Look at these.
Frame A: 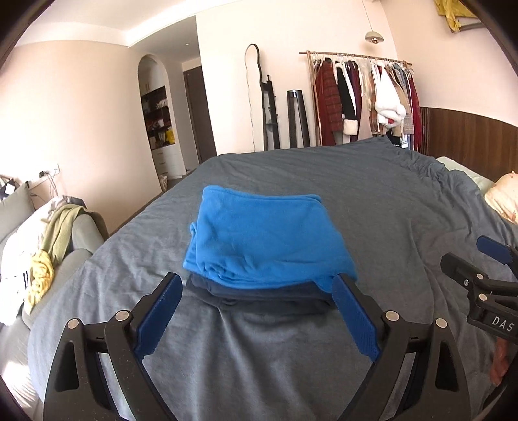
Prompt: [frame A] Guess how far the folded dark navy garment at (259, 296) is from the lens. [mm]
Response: 301 millimetres

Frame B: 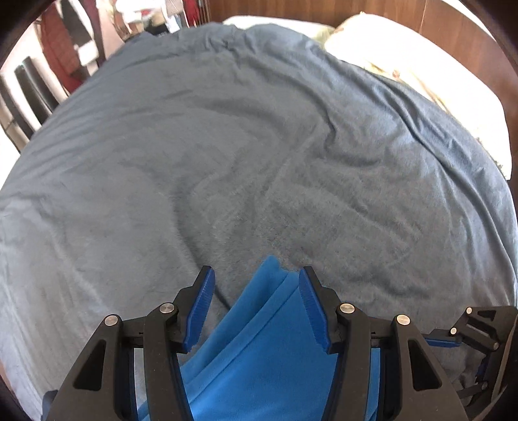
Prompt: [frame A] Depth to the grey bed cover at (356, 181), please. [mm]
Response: 758 millimetres

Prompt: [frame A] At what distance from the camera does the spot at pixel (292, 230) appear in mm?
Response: 302 millimetres

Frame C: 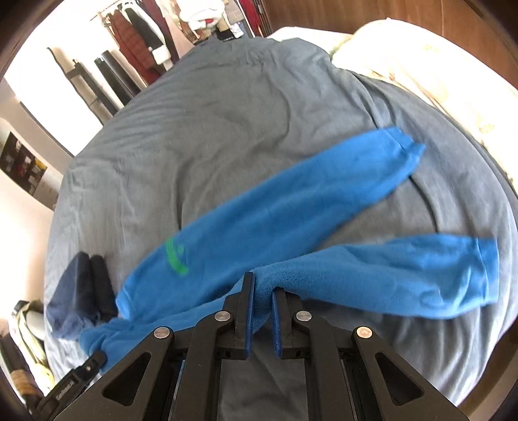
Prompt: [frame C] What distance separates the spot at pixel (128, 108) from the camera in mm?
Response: 873 millimetres

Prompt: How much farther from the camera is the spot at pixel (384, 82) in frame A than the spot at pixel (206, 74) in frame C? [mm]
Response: 346 millimetres

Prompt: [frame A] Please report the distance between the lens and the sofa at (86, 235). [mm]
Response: 728 millimetres

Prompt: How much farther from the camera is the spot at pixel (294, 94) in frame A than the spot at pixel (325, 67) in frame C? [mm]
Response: 1091 millimetres

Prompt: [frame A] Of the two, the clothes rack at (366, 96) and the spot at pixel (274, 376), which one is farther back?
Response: the clothes rack at (366, 96)

